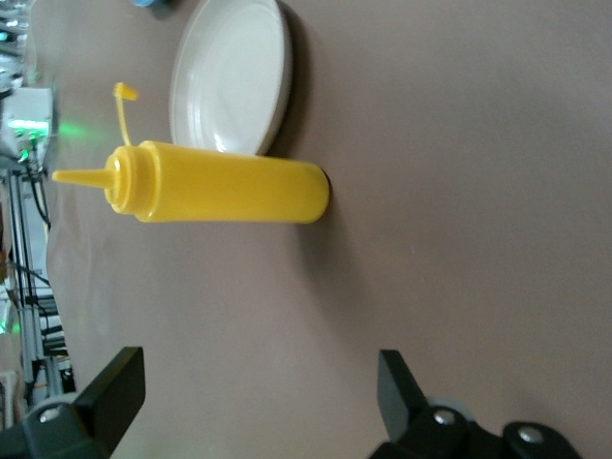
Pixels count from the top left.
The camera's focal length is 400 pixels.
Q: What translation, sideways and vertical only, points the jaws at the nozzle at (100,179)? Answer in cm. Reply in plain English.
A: Jog 8.3 cm left and 7.2 cm up.
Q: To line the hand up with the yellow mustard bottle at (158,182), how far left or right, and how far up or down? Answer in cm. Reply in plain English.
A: It needs 5.4 cm left and 7.0 cm up.
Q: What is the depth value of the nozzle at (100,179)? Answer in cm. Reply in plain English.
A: It's roughly 19.7 cm from the lens.
